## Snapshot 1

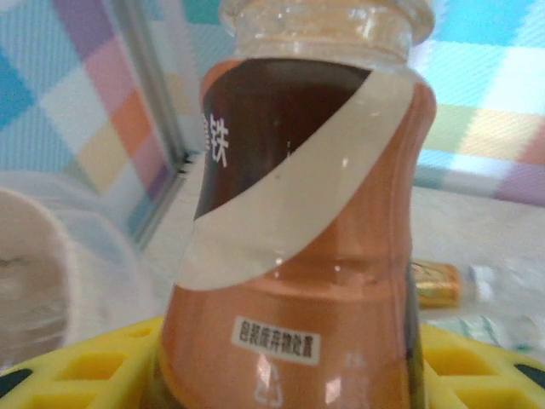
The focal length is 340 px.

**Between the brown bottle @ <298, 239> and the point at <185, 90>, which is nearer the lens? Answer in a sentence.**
The brown bottle @ <298, 239> is closer to the camera.

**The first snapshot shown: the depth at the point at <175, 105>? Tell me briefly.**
62.5 centimetres, roughly.

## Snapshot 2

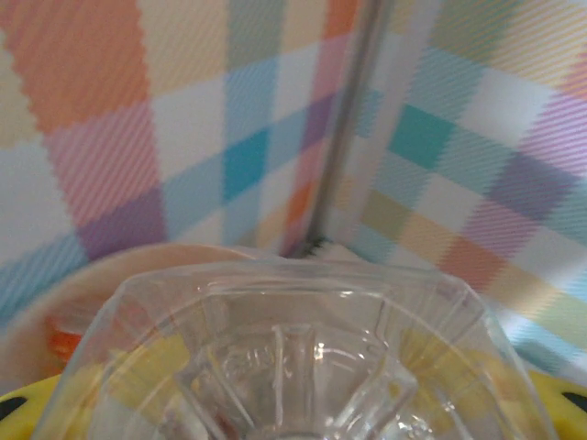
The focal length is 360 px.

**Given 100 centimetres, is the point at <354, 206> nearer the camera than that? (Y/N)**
Y

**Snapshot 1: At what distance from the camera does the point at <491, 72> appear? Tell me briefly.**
43.4 centimetres or so.

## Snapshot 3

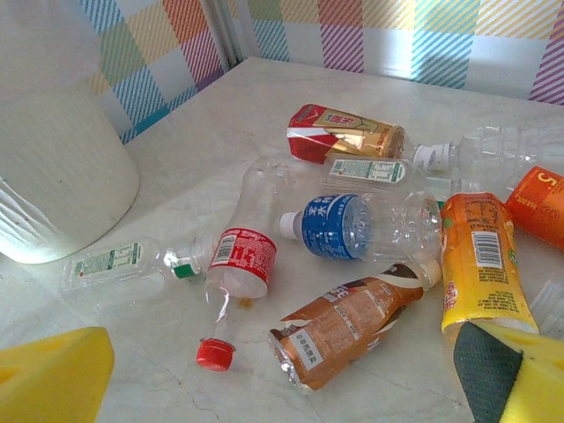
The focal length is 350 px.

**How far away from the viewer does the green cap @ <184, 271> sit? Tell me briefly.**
Roughly 37.3 centimetres.

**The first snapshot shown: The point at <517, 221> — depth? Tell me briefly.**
54.2 centimetres or so.

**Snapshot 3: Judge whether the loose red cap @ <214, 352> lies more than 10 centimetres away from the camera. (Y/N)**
Y

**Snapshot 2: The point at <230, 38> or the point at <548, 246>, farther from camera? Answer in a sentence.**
My answer is the point at <548, 246>.

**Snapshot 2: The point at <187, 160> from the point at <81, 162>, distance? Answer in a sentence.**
They're about 11.2 centimetres apart.

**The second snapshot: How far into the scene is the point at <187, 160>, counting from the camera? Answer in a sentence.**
It's 36.3 centimetres away.

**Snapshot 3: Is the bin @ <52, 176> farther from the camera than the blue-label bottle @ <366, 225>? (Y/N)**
Y

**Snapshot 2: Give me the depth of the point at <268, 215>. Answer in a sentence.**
It's roughly 60.0 centimetres from the lens.

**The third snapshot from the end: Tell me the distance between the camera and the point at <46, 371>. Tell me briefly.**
Around 6.1 centimetres.

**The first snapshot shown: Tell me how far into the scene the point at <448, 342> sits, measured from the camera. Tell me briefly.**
Roughly 7.2 centimetres.

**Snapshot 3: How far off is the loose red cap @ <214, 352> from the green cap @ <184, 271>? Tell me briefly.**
About 11.1 centimetres apart.

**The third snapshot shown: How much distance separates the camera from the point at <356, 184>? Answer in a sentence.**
That's 36.4 centimetres.

